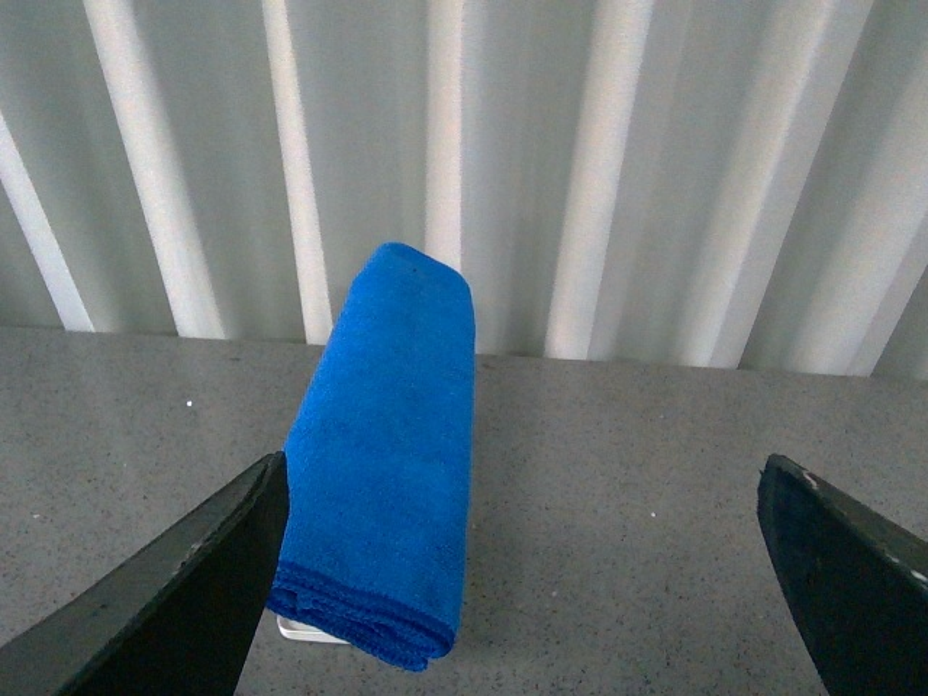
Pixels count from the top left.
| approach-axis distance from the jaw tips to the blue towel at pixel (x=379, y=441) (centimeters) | 18.4 |
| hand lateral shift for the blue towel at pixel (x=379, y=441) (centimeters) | left by 5.7 |
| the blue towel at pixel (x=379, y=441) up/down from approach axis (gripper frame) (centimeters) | down by 13.7 |
